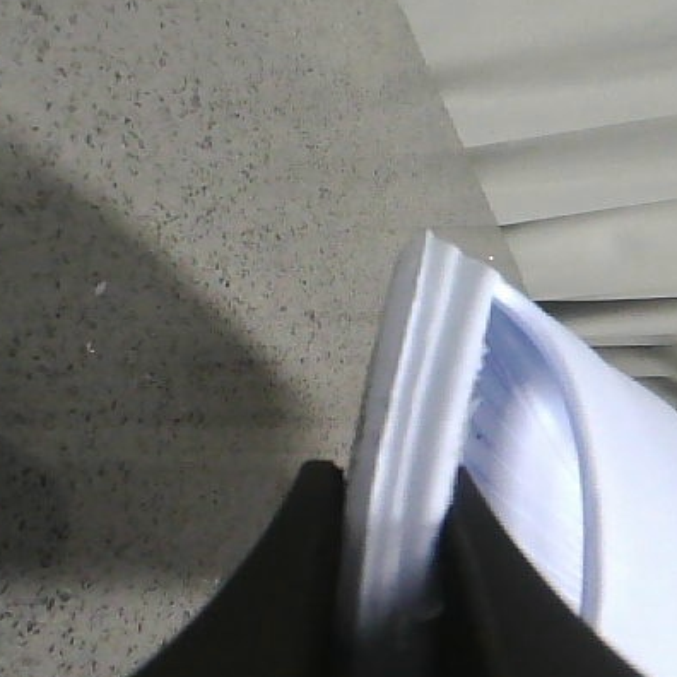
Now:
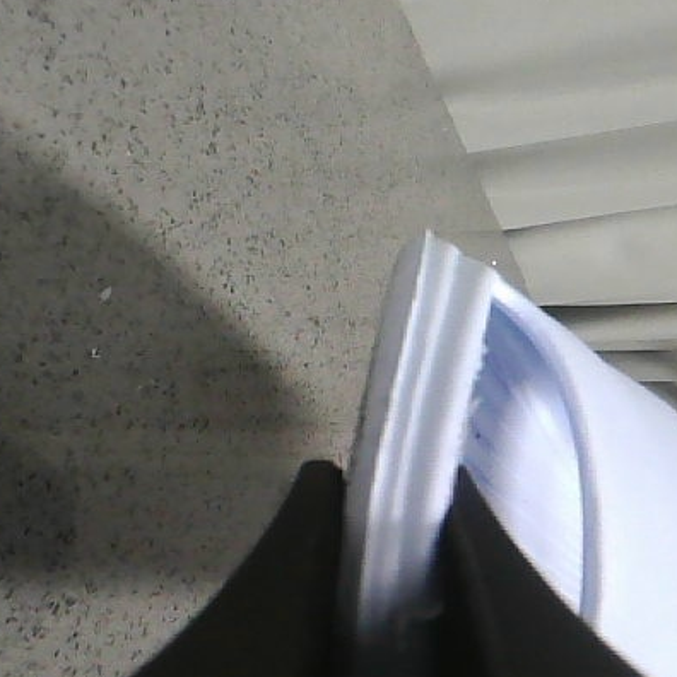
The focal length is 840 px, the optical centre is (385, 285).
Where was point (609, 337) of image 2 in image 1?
[605, 332]
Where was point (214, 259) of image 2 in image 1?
[209, 253]
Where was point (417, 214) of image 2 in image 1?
[415, 209]
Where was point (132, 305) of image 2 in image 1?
[127, 299]
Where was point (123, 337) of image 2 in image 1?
[118, 332]
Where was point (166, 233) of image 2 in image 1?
[161, 227]
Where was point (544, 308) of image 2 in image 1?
[541, 305]
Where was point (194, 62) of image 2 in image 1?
[189, 55]
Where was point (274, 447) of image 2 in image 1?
[270, 442]
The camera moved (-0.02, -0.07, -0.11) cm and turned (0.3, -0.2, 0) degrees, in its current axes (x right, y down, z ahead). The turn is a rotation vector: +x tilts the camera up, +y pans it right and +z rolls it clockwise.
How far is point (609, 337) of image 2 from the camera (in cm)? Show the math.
Same point in image 1: (605, 332)
Lens distortion: small
Without the rotation = (605, 332) rotated by (-0.3, 0.2, 0) degrees = (608, 336)
Parallax in x = 608 - 609 = -1 px, too small to triangulate
Depth by eye ≈ 101.0 cm
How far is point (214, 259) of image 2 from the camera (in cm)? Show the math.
Same point in image 1: (209, 253)
Lens distortion: small
Without the rotation = (209, 253) rotated by (-0.3, 0.2, 0) degrees = (212, 257)
Parallax in x = 212 - 214 = -2 px, too small to triangulate
Depth by eye ≈ 31.3 cm
